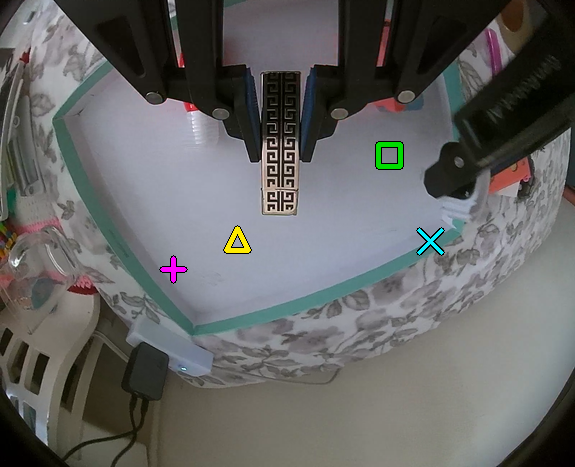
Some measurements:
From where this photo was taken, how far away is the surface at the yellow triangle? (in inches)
6.7 inches

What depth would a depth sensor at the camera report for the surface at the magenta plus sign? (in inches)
7.0 inches

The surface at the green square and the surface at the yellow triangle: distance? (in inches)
5.4 inches

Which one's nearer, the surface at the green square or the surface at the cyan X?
the surface at the green square

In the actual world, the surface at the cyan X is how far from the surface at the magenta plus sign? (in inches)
9.6 inches

